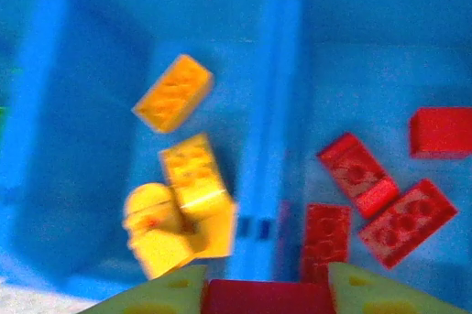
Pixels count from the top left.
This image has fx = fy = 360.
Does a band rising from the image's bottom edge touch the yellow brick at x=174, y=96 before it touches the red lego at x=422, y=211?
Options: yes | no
no

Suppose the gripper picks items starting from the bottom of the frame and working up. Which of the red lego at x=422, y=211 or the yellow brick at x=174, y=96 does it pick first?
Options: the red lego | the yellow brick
the red lego

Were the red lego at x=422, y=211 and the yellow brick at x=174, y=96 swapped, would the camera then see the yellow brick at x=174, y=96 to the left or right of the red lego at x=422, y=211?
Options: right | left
right

